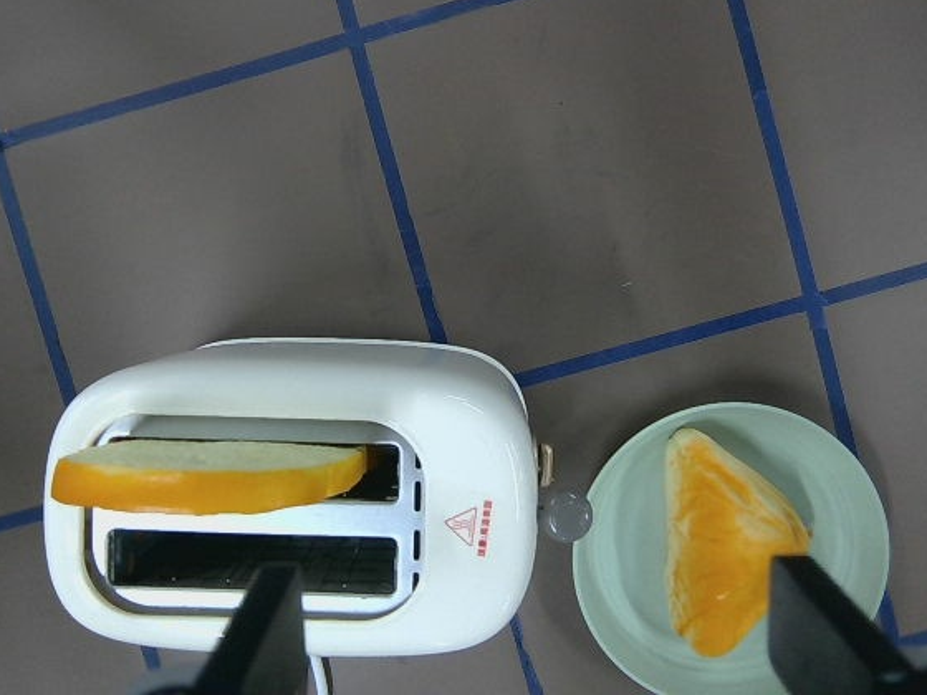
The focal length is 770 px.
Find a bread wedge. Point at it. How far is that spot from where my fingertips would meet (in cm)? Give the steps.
Where the fingertips would meet: at (530, 575), depth ≈ 16.0 cm
Bread wedge: at (732, 520), depth ≈ 45.8 cm
Forward = object depth - fingertip depth = 45.8 - 16.0 = 29.8 cm
Right of the fingertips ≈ 14.2 cm
Down from the fingertips ≈ 7.5 cm
Straight-line distance = √(forward² + right² + down²) = √(29.8² + 14.2² + 7.5²) = 33.9 cm
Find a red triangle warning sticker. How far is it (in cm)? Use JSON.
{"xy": [464, 522], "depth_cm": 33.9}
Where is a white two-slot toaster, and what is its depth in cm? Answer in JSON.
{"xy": [416, 558], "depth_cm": 34.6}
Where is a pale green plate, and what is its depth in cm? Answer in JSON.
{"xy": [619, 561], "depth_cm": 50.5}
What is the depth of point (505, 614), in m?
0.344
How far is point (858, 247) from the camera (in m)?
0.493
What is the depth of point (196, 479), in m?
0.260
